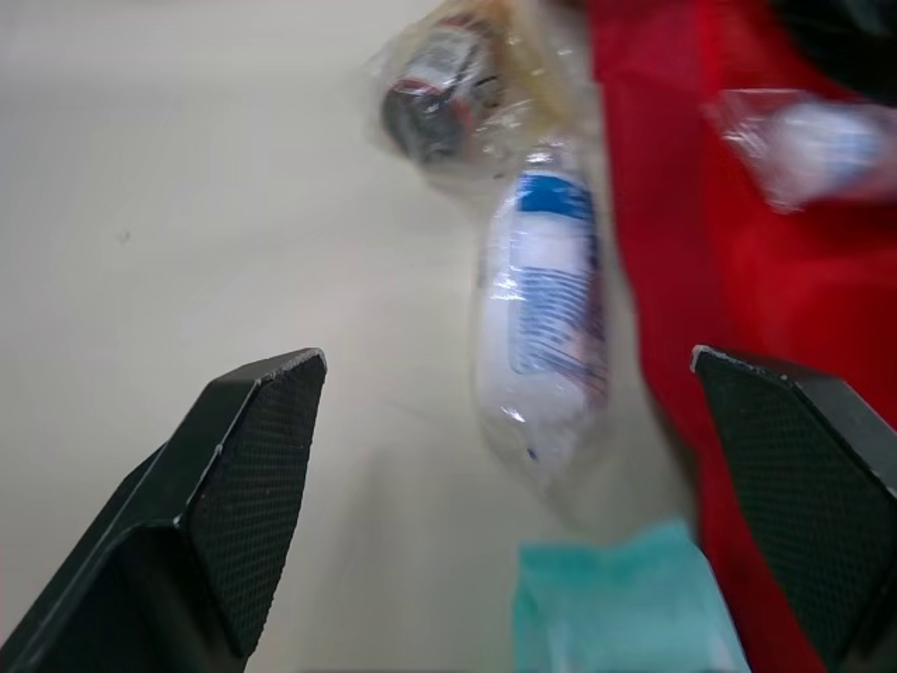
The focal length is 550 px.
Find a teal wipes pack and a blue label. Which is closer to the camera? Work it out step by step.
Teal wipes pack: at (617, 610), depth ~ 10.6 cm
Blue label: at (547, 338), depth ~ 13.9 cm
Compare the depths: 10.6 < 13.9
Answer: teal wipes pack
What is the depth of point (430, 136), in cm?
17.1
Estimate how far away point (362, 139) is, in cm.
17.1
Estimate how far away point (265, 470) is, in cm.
7.4
